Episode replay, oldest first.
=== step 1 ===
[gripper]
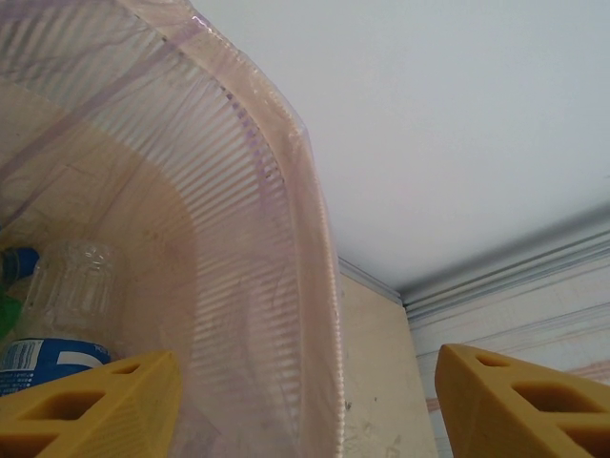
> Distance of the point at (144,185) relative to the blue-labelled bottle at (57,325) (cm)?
approximately 12 centimetres
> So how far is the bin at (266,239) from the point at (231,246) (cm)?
approximately 3 centimetres
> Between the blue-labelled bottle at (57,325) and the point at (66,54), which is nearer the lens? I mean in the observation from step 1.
the point at (66,54)
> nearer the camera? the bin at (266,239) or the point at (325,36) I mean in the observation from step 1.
the bin at (266,239)
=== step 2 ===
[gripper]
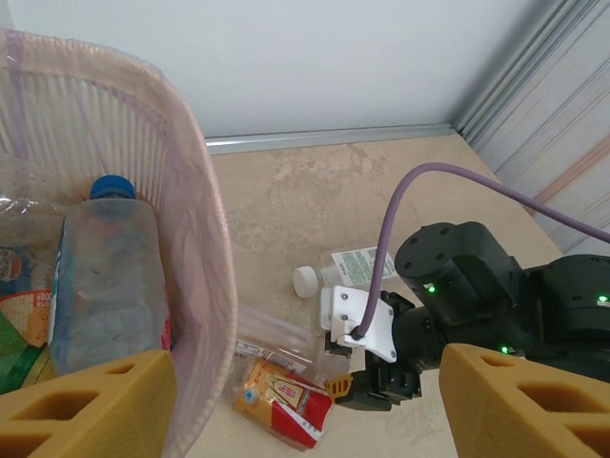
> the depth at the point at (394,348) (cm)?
approximately 33 centimetres
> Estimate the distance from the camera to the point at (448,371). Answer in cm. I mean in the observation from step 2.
approximately 9 centimetres
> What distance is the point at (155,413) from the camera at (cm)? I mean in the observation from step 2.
approximately 8 centimetres
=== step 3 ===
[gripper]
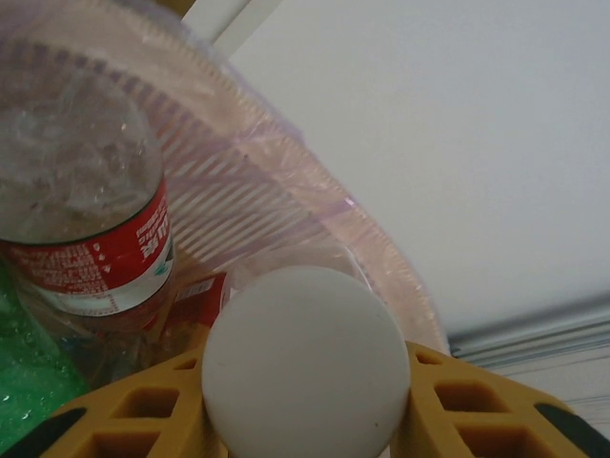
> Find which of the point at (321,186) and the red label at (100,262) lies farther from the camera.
the point at (321,186)
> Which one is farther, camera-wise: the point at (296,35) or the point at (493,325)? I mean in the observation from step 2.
the point at (296,35)
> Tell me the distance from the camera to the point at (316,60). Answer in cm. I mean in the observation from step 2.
approximately 67 centimetres
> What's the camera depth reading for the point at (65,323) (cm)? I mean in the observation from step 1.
approximately 26 centimetres
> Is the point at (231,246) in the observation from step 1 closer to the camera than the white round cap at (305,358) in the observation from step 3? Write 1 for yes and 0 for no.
0
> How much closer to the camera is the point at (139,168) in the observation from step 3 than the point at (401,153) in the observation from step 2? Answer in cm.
65 centimetres
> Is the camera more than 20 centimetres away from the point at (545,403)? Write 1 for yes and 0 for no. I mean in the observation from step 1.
0
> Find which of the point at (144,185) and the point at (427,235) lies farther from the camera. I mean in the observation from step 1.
the point at (427,235)
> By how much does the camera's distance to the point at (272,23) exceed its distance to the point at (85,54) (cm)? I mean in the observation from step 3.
approximately 28 centimetres
